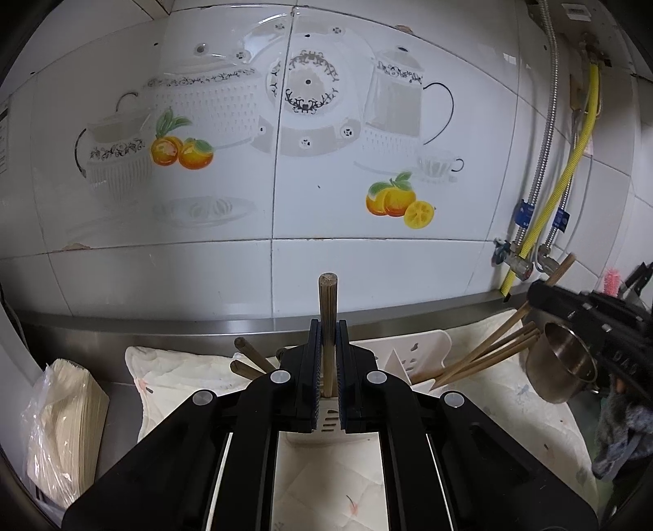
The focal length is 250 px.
Depth estimate for point (216,320), please. In inches, please. Reply in plain English. -> Close to 11.5 inches.
What's the depth of point (420,227) in this frame (inches)? Reply in plain English. -> Looks like 12.0 inches.
Say which is nearer to the lens: point (377,60) or point (451,283). Reply in plain English. -> Should be point (377,60).
